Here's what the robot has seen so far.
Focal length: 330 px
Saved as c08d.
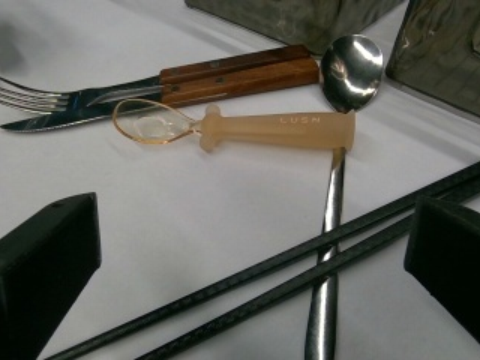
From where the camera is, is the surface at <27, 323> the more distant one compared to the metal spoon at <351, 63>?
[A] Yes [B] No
B
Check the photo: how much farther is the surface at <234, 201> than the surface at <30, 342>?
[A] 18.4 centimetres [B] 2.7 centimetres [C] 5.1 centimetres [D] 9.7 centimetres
D
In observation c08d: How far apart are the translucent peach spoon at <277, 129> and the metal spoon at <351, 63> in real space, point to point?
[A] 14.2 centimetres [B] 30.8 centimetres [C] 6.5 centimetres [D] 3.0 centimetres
C
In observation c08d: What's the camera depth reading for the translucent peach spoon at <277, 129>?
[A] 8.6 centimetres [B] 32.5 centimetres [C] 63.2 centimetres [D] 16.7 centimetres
D
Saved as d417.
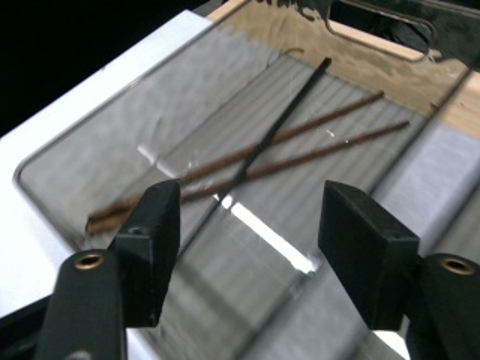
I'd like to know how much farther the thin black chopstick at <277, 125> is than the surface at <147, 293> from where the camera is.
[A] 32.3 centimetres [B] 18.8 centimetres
B
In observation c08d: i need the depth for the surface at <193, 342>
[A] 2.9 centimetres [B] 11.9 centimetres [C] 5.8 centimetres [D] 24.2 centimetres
B
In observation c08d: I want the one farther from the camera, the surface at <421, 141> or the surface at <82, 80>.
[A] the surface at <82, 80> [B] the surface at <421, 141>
A
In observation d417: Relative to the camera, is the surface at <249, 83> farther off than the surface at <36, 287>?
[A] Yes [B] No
A
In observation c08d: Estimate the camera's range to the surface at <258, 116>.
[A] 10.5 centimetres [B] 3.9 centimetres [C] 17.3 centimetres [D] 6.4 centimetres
C
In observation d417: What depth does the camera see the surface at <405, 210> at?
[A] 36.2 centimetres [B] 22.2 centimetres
B
